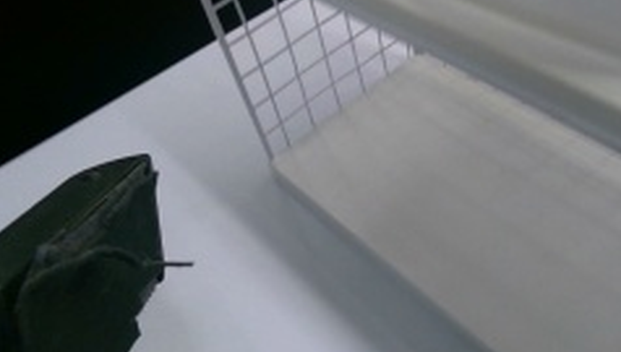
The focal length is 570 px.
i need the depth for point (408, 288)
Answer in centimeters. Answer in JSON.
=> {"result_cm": 32.4}
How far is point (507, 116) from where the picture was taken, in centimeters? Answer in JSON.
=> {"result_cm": 38.3}
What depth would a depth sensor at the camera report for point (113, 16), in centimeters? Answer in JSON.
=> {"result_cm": 107.0}
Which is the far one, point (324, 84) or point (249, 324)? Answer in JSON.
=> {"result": "point (324, 84)"}
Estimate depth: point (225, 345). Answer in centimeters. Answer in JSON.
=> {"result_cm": 34.3}
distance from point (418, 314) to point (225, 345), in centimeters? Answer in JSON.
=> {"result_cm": 11.4}
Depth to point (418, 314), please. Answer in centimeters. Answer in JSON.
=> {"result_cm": 32.3}
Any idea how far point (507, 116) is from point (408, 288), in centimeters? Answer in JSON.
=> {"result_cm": 14.6}
